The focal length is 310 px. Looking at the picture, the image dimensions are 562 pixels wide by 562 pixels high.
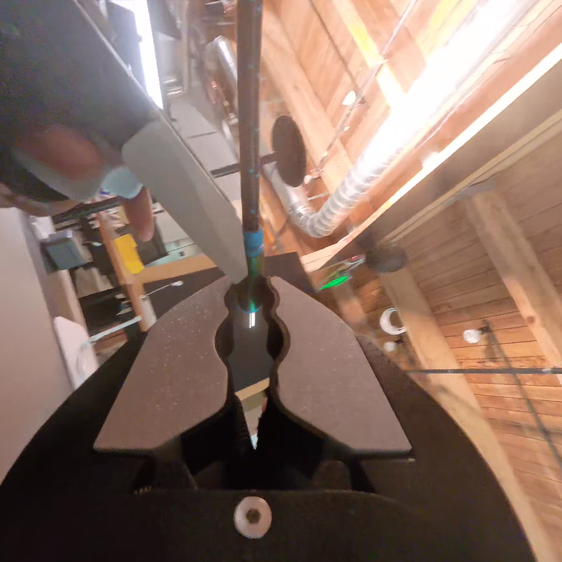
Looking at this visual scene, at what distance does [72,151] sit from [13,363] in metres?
0.425

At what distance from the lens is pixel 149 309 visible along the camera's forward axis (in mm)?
626

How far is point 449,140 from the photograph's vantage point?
260.0 cm

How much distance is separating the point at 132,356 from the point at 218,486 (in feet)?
0.196

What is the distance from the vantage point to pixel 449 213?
3.015 m

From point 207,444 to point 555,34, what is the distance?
113.99 inches

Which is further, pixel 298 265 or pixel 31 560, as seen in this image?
pixel 298 265

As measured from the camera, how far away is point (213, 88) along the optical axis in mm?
5133

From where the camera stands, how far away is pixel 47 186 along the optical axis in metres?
0.091

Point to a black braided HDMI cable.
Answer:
[250, 129]

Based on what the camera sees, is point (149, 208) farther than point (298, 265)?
No

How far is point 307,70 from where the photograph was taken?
4.090 metres

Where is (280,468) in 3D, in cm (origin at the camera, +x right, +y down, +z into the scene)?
(-0.1, 5.9, 9.4)

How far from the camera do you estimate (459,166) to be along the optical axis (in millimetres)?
1884

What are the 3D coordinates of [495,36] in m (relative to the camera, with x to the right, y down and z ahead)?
(0.959, -1.102, 1.619)

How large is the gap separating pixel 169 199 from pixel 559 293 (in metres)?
3.067

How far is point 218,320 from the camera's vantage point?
0.098 m
